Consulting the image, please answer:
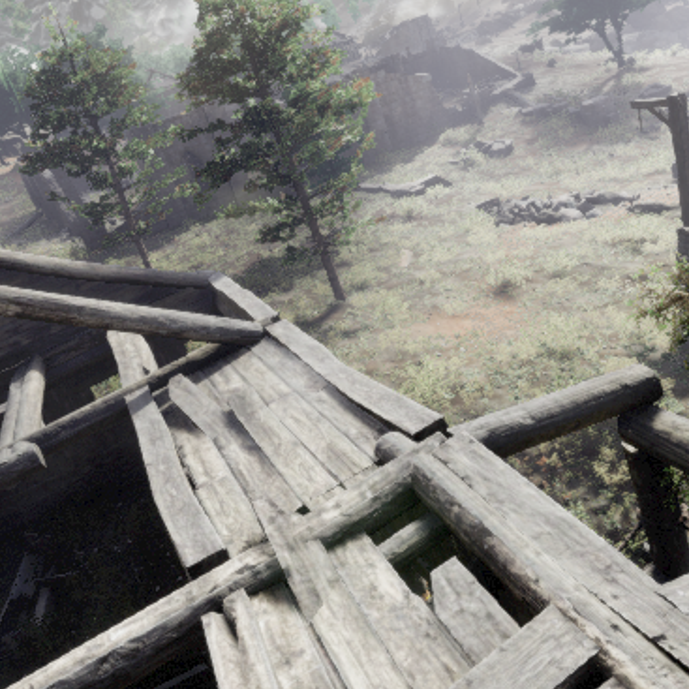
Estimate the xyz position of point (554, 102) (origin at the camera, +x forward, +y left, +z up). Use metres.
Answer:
(42.50, -14.50, 17.06)

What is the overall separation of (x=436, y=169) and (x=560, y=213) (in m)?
14.4

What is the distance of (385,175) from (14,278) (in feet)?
93.7

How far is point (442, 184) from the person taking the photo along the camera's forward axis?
101 feet

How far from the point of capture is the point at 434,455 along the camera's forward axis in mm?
5872

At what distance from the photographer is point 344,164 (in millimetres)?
27626

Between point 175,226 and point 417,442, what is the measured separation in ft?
102

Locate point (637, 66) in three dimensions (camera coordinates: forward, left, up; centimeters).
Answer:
(4437, -2090, 2021)

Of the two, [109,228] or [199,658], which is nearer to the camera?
[199,658]

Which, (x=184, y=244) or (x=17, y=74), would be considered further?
(x=17, y=74)

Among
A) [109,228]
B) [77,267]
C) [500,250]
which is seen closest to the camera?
[77,267]

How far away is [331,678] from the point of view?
4462 millimetres

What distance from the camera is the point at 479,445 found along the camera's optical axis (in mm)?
5774

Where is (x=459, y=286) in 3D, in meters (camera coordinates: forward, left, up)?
(19.65, -3.56, 1.94)

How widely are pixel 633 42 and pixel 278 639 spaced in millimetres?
85052

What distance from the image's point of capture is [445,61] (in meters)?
52.2

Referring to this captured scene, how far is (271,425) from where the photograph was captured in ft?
23.8

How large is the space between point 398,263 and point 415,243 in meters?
1.88

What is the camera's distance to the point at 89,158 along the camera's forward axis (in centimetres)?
2291

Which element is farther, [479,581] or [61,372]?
[61,372]

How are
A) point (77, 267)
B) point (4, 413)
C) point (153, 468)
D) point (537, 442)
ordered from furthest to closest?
point (77, 267) → point (4, 413) → point (153, 468) → point (537, 442)

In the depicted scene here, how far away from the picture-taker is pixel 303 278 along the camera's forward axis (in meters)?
23.2

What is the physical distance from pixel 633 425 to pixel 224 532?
439 cm
